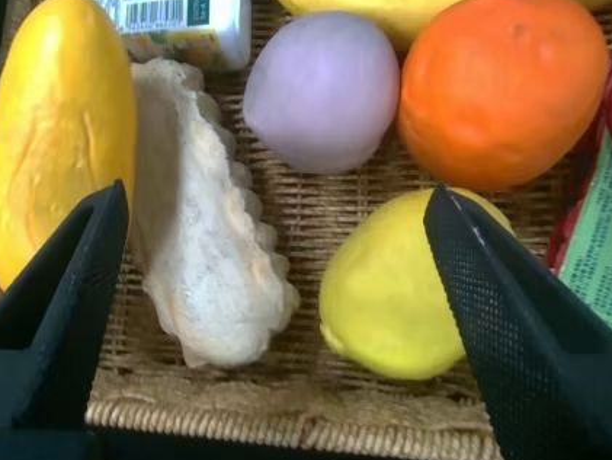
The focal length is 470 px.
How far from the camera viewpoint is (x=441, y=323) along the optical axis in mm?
169

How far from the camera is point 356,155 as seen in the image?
0.198 meters

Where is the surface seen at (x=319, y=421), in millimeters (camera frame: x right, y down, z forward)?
(4, 63, 159)

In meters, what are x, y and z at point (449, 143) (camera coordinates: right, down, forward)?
(0.051, -0.031, 0.177)

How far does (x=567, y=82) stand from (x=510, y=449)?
121 millimetres

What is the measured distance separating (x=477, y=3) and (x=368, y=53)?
0.130 feet

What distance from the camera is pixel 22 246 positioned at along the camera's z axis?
0.146 m

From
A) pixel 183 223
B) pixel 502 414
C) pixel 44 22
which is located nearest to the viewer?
pixel 502 414

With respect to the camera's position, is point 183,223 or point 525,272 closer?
point 525,272

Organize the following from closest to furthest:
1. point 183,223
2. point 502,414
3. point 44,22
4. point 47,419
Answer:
point 47,419, point 502,414, point 44,22, point 183,223

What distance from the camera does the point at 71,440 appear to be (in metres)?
0.057

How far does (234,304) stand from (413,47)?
12.1cm

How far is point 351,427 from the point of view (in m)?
0.157

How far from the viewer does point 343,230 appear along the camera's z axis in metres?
0.228

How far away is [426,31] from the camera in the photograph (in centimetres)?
18.3

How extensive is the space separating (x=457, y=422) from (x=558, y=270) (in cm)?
7.8

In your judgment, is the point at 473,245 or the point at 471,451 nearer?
the point at 473,245

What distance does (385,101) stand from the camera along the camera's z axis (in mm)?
188

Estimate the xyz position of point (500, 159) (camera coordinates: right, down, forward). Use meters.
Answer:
(0.067, -0.025, 0.175)

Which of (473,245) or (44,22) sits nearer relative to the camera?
(473,245)

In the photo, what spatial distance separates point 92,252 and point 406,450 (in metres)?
0.117

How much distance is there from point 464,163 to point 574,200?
65 millimetres

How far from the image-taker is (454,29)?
173 millimetres
